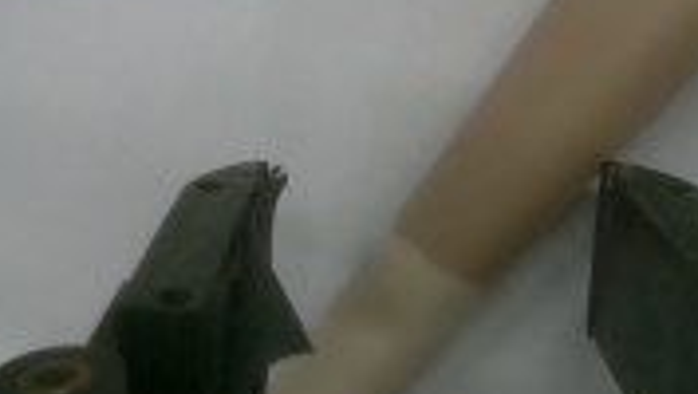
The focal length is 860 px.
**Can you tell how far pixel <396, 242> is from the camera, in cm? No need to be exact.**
11 centimeters

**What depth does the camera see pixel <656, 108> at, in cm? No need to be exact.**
11 centimeters

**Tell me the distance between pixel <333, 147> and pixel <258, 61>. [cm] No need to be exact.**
2 centimeters

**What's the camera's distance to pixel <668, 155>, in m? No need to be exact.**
0.11 meters

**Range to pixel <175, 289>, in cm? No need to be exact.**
7 centimeters

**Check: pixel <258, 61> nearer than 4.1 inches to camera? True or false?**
false

